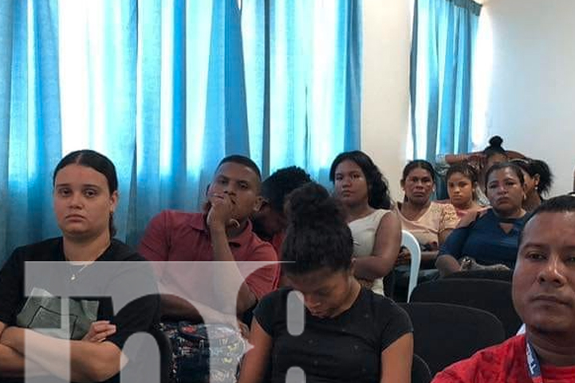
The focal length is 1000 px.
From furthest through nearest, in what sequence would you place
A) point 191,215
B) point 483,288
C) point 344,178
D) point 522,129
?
point 522,129
point 344,178
point 191,215
point 483,288

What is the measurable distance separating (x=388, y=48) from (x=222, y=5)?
2.37 metres

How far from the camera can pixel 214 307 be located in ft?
12.7

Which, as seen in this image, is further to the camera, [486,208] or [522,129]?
[522,129]

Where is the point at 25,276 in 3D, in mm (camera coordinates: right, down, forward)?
(-778, 254, 2977)

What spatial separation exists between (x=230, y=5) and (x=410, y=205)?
187 centimetres

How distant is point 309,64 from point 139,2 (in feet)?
5.42

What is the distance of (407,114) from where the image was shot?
23.3 ft

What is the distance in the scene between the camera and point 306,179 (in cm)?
464

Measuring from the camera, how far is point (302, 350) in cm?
260

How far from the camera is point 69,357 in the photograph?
2.74m

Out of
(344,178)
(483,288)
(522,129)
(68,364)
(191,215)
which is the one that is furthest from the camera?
(522,129)

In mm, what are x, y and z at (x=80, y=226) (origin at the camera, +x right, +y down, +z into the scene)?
(-619, 106, 3011)

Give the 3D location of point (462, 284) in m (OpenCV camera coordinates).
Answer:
(0.59, 0.31, 3.33)

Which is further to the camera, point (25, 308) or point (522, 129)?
point (522, 129)

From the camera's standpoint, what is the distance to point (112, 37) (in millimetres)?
3916

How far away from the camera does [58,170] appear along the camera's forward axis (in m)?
3.17

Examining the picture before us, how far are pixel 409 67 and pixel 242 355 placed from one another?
4254 millimetres

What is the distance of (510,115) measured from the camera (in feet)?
27.2

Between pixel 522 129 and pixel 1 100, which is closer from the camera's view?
pixel 1 100

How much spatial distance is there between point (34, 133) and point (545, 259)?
2.29m

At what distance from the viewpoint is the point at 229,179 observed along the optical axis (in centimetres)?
410

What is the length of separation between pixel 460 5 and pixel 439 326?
5371mm
